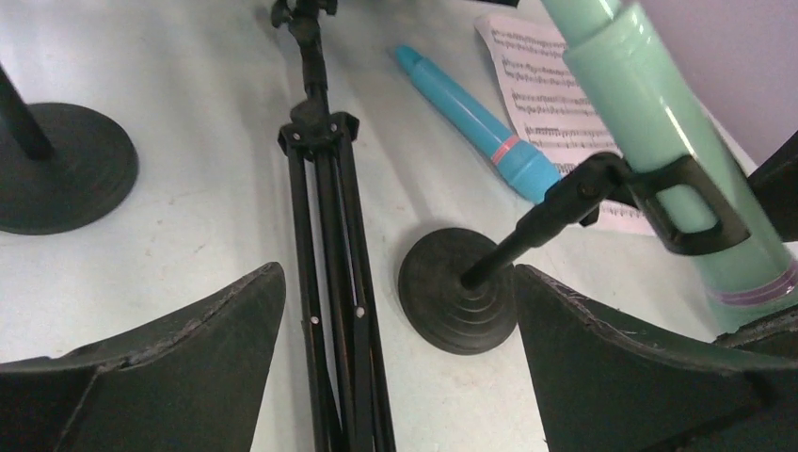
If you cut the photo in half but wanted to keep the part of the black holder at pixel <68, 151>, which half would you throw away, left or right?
Right.
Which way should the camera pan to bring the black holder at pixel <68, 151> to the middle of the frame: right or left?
Left.
